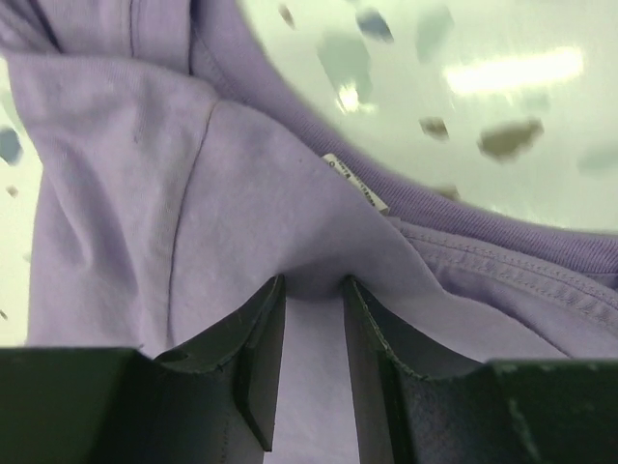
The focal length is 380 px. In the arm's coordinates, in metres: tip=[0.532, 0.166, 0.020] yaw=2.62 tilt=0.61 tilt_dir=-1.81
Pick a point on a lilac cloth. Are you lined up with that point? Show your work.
Lilac cloth: pixel (181, 197)
Spot straight below the gripper: (313, 283)
Gap right in the image ≈ -0.051 m
Gap up in the image ≈ 0.033 m
Image right, in the arm's axes = (cos(yaw), sin(yaw)) = (cos(2.62), sin(2.62)) = (-0.867, 0.498)
Image up, in the arm's axes = (-sin(yaw), cos(yaw)) = (-0.498, -0.867)
Move = gap right · image right + gap up · image up = -0.051 · (-0.867, 0.498) + 0.033 · (-0.498, -0.867) = (0.028, -0.054) m
Target = tip + move = (0.532, 0.166) + (0.028, -0.054) = (0.560, 0.112) m
Distance to move = √(0.028² + (-0.054)²) = 0.061 m
Lined up (within 0.02 m)? 0.061 ≥ 0.02, so no
